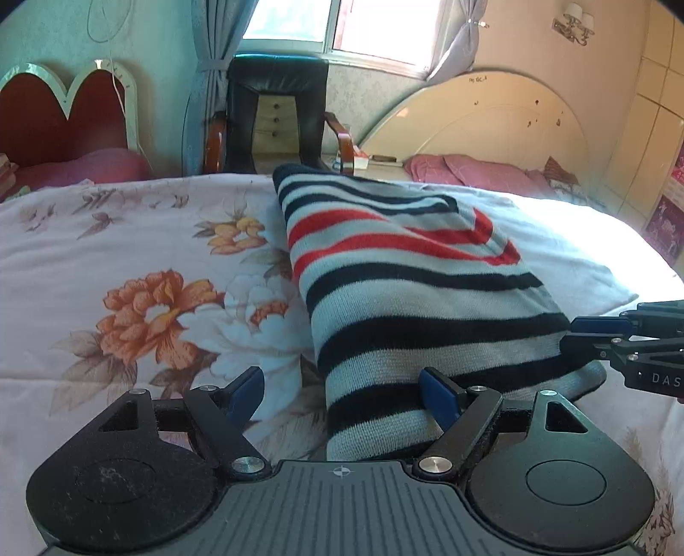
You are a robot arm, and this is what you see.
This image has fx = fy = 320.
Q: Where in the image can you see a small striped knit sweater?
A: 411,291
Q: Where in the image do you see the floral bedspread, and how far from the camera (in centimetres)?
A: 128,265, 23.6 centimetres
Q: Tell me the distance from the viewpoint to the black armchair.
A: 122.9 centimetres
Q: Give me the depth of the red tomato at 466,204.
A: Not in view
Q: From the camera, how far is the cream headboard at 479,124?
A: 151.4 centimetres
